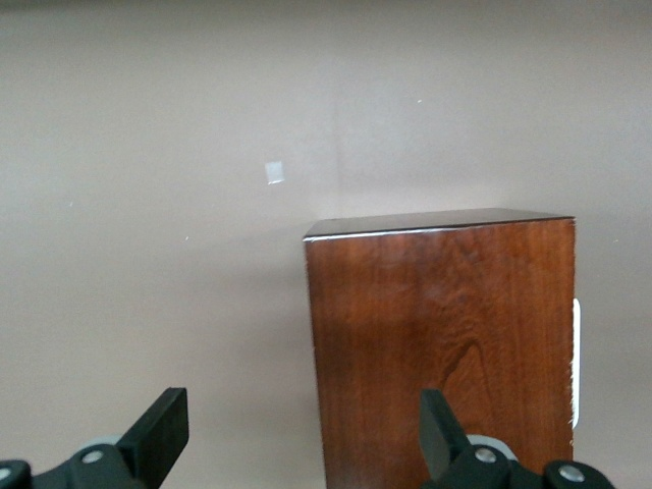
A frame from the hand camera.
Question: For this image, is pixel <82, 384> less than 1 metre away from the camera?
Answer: yep

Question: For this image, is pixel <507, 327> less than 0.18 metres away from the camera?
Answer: nope

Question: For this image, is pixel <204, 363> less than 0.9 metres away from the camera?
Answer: yep

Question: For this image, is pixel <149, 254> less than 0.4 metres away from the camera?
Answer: nope

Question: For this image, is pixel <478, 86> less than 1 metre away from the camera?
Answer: yep

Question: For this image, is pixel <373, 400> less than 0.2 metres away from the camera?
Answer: nope

